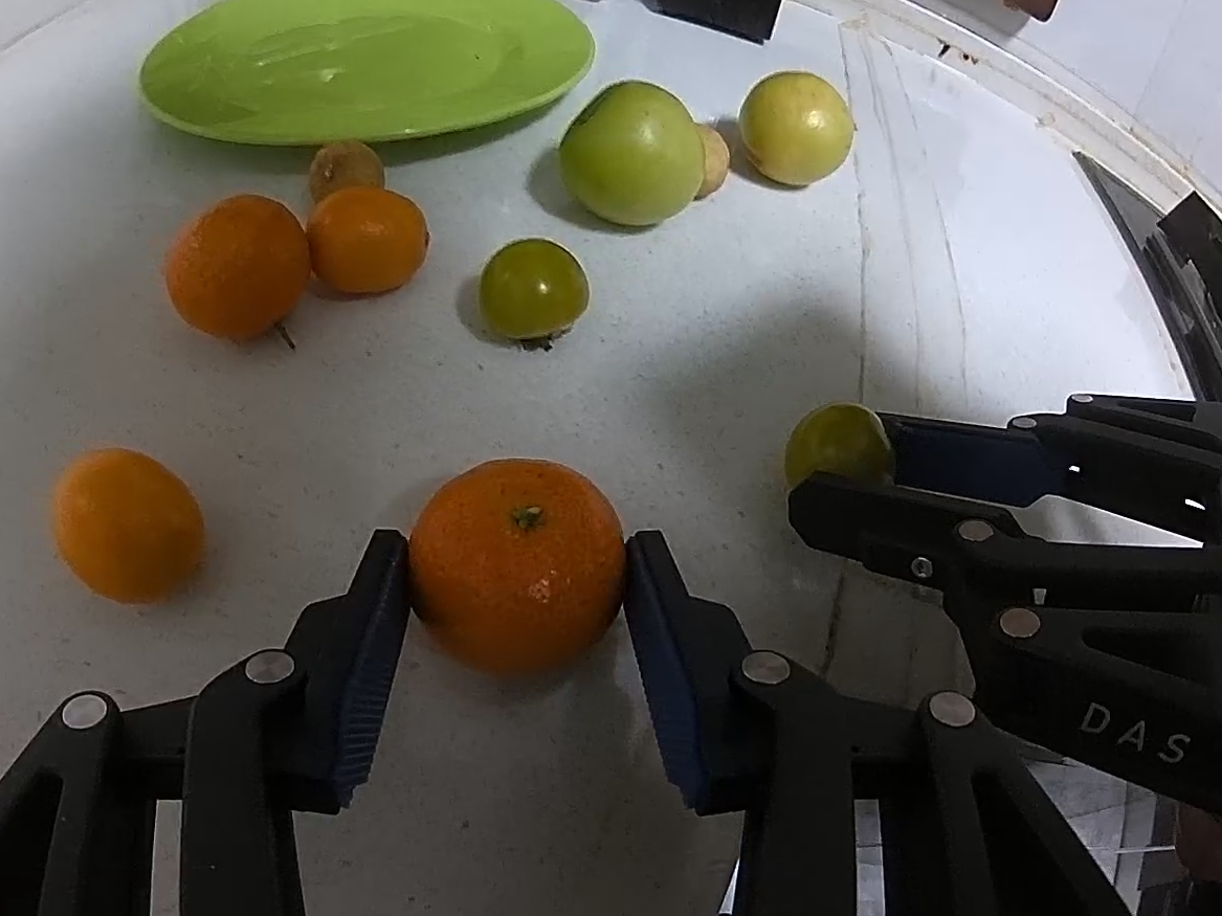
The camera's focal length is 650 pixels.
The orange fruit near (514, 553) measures 4 cm across.
